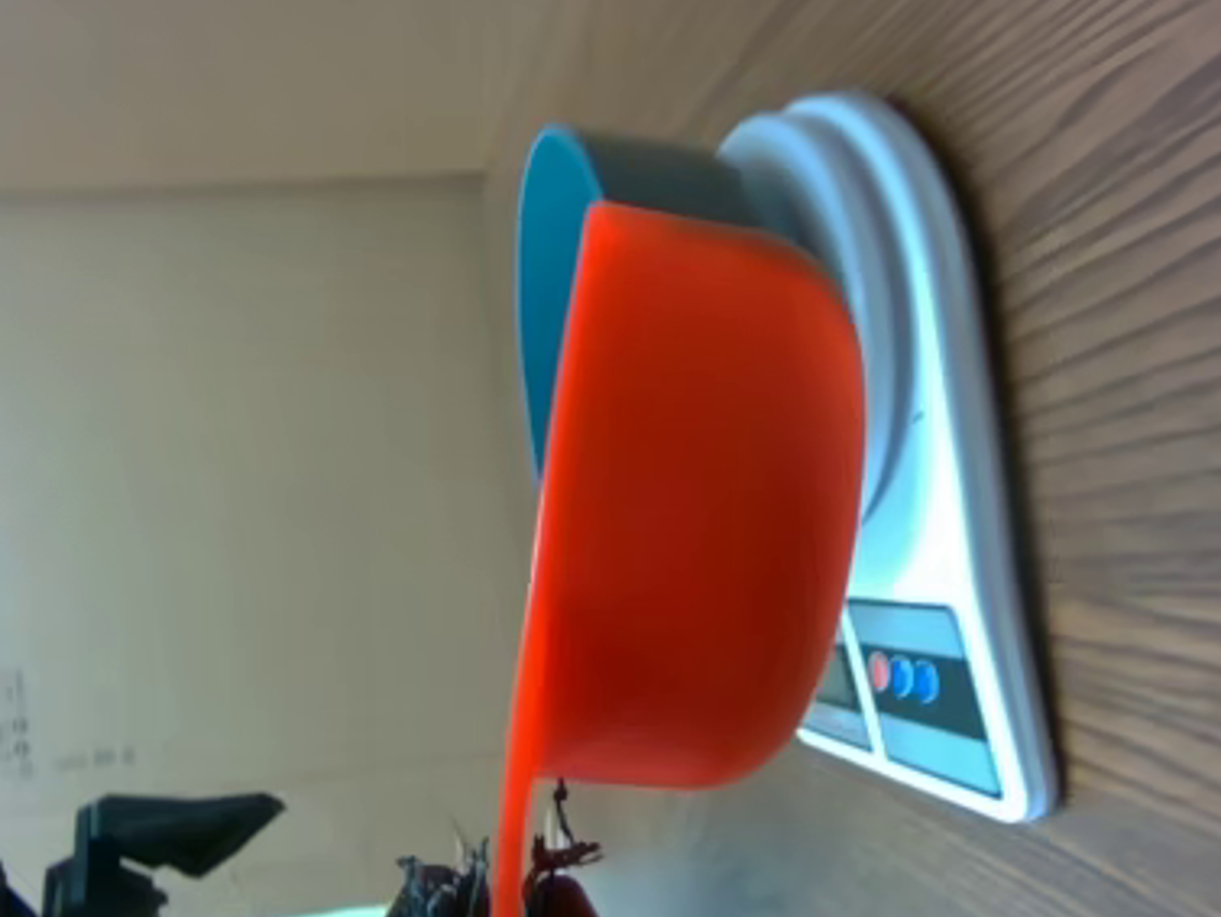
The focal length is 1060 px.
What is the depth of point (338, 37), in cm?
72.1
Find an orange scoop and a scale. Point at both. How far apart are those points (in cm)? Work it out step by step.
Orange scoop: at (701, 494), depth: about 9.4 cm
Scale: at (931, 717), depth: about 31.2 cm
Difference across the image: about 12.0 cm
Depth difference = 31.2 - 9.4 = 21.8 cm
Straight-line distance = sqrt(difference across the image^2 + depth difference^2) = sqrt(12.0^2 + 21.8^2) = 24.9 cm
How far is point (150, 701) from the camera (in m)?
1.092
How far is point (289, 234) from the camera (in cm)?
104.9
